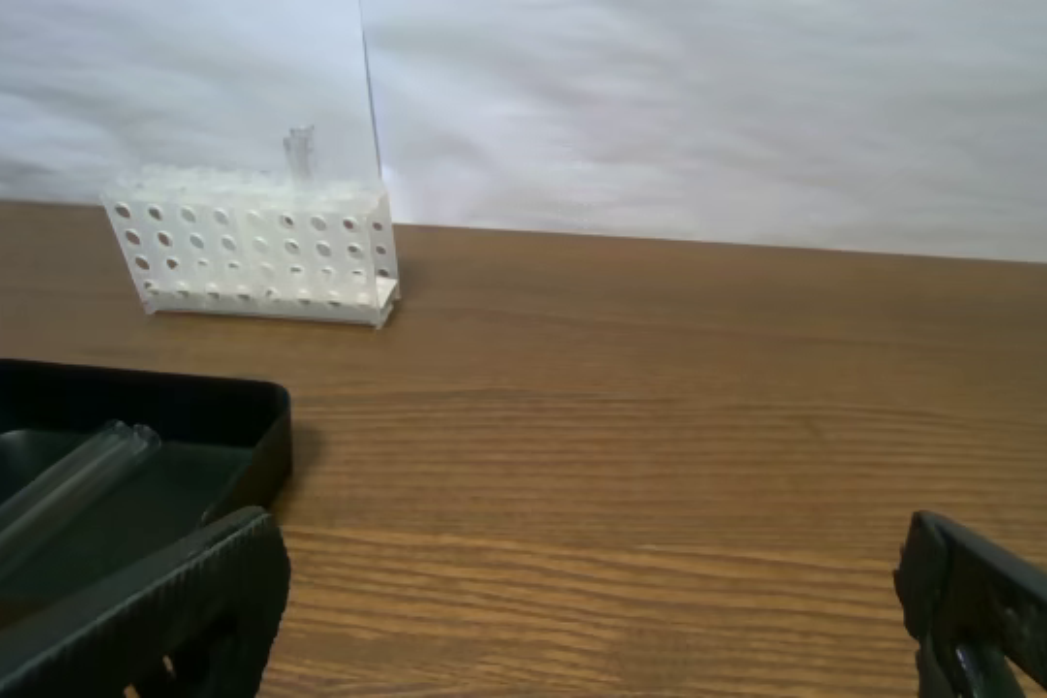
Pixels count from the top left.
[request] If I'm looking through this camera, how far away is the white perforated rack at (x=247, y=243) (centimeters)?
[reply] Approximately 43.9 centimeters.
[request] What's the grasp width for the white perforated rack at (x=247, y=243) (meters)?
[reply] Approximately 0.101 meters.
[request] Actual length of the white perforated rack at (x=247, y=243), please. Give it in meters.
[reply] Approximately 0.189 meters.
